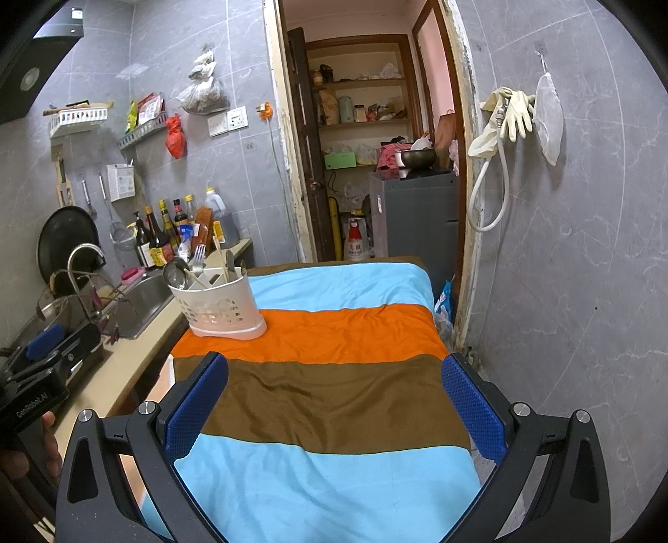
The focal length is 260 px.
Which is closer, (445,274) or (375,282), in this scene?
(375,282)

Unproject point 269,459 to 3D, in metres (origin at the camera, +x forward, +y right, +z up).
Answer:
(0.250, -0.076, -0.220)

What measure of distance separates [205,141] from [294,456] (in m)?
1.099

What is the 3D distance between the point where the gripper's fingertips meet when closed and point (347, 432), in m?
0.216

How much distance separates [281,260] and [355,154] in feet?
4.695

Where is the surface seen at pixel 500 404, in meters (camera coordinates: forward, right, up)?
(0.067, 0.058, -0.043)

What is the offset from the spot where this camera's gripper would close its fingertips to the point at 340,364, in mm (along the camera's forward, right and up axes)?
(262, 12, -99)

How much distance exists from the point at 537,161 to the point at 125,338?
4.331 feet

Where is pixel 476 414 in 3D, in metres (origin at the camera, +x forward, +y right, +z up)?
(0.074, 0.053, -0.050)

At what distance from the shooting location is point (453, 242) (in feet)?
4.545

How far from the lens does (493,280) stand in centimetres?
102.7

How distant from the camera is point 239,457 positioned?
0.826ft

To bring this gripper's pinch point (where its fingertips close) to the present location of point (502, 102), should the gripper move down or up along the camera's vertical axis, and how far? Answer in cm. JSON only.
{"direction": "up", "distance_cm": 62.7}

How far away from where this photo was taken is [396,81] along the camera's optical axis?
1652mm

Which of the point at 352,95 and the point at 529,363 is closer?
the point at 529,363

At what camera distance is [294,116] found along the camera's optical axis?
85.1cm

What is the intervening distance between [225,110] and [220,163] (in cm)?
22.9

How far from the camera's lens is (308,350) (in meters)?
0.431

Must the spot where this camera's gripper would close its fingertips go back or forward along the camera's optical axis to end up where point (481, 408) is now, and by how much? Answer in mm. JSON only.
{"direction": "back", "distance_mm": 59}

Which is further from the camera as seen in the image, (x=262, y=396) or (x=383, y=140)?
(x=383, y=140)

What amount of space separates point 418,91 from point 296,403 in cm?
226.8

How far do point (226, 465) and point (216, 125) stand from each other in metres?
1.081

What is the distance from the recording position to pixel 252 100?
77.8 cm

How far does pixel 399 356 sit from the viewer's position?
39.2 cm

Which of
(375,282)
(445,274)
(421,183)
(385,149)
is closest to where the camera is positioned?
(375,282)

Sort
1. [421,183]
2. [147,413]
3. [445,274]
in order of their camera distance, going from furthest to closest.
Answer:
[445,274]
[421,183]
[147,413]

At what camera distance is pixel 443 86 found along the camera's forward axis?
119.7 centimetres
